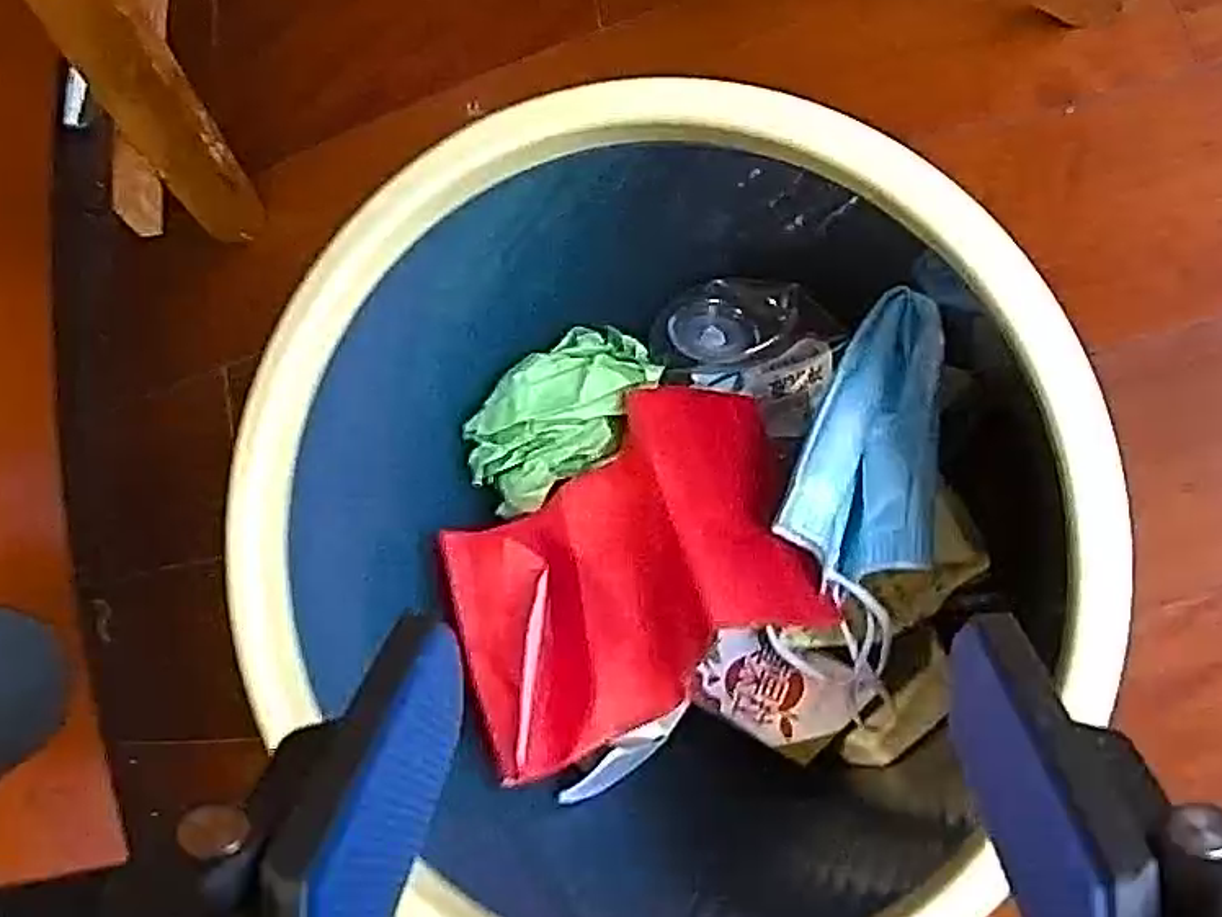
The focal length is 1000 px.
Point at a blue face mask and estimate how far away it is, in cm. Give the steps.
Position in the image: (860, 504)
Edge pixels: (850, 593), (865, 317)
Size in pixels = √((865 − 850)² + (593 − 317)²) = 276 px
Physical size ≈ 8.0 cm
Depth = focal length × physical size / size in pixels = 1000 × 8.0 / 276 = 29.0 cm
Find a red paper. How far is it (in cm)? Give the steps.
Position in the image: (641, 556)
Edge pixels: (568, 480), (684, 695)
Size in pixels = √((684 − 568)² + (695 − 480)²) = 244 px
Physical size ≈ 7.9 cm
Depth = focal length × physical size / size in pixels = 1000 × 7.9 / 244 = 32.4 cm
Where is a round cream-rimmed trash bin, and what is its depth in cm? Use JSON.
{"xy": [732, 888], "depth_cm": 28.9}
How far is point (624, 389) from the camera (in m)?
0.321
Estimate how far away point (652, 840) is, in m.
0.317
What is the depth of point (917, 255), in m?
0.269
